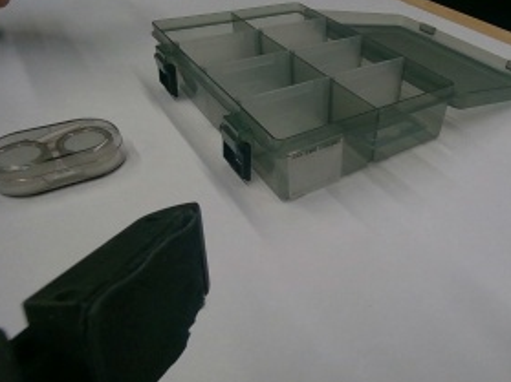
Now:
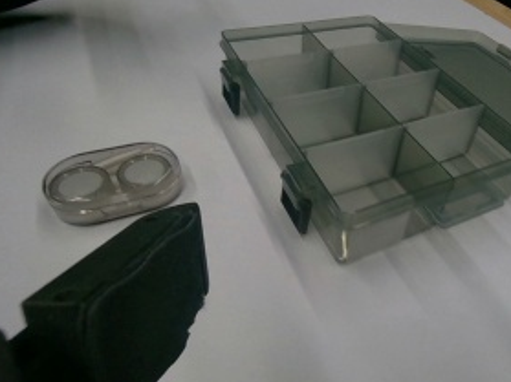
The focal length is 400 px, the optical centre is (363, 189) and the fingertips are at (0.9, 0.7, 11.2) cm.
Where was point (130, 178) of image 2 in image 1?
[69, 148]
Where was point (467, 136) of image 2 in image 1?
[395, 89]
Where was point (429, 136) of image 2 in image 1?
[356, 85]
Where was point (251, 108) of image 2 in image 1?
[189, 90]
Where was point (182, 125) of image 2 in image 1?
[121, 109]
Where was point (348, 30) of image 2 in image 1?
[277, 17]
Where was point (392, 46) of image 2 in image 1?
[318, 23]
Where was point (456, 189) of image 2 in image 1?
[383, 119]
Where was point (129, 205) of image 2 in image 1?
[71, 173]
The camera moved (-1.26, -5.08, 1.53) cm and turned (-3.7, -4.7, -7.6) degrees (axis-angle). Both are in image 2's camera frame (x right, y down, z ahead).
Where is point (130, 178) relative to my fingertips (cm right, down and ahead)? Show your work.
Match in image 1: (69, 148)
Lens distortion: small
With the camera's turn undone = (69, 148) rotated by (3.7, 4.7, 7.6) degrees = (123, 90)
Parallax in y = 90 - 178 = -88 px
Pixels from centre = 90 - 189 = -99 px
Depth = (focal length * move down - pixels from centre * move ahead) / parallax = (400 * (-5.08) - (-99) * 1.53) / (-88) = (-2032 - (-151.47)) / (-88) = -1880.53 / (-88) = 21.4 cm
Right of the camera = (x - centre x) * depth / focal length = (130 - 363) * 21.4 / 400 = -12.5 cm
Down from the camera = (y - centre y) * depth / focal length = (178 - 189) * 21.4 / 400 = -0.6 cm
Offset = (right, down, depth) - fingertips = (-12.5, -0.6, 21.4) - (0.9, 0.7, 11.2) = (-13.4, -1.3, 10.2) cm
Between the fingers? no
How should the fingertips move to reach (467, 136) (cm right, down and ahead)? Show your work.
Match in image 1: (395, 89)
Lens distortion: small
With the camera's turn undone = (395, 89) rotated by (3.7, 4.7, 7.6) degrees = (444, 67)
Parallax in y = 67 - 136 = -69 px
Pixels from centre = 67 - 189 = -122 px
Depth = (focal length * move down - pixels from centre * move ahead) / parallax = (400 * (-5.08) - (-122) * 1.53) / (-69) = (-2032 - (-186.66)) / (-69) = -1845.34 / (-69) = 26.7 cm
Right of the camera = (x - centre x) * depth / focal length = (467 - 363) * 26.7 / 400 = 6.9 cm
Down from the camera = (y - centre y) * depth / focal length = (136 - 189) * 26.7 / 400 = -3.5 cm
Offset = (right, down, depth) - fingertips = (6.9, -3.5, 26.7) - (0.9, 0.7, 11.2) = (6.0, -4.2, 15.5) cm
Between the fingers? no
